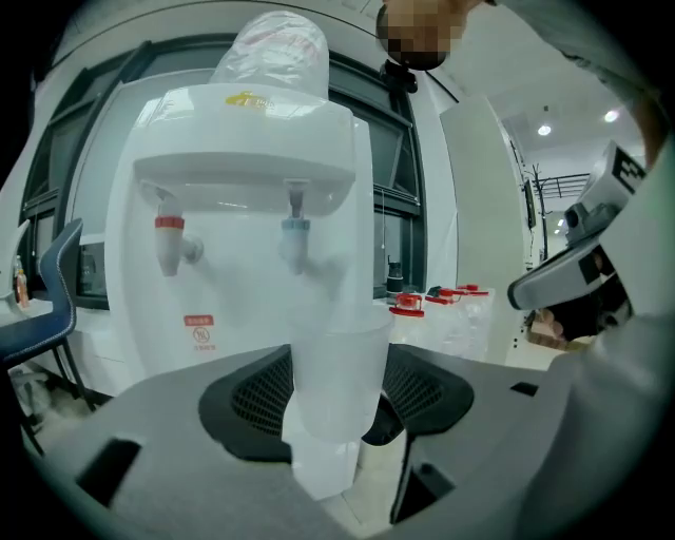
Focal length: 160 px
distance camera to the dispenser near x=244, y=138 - 0.11m
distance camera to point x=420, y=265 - 1.18m
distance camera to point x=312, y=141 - 0.14m
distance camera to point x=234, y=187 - 0.14m
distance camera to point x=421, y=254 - 1.17m
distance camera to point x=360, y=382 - 0.07m
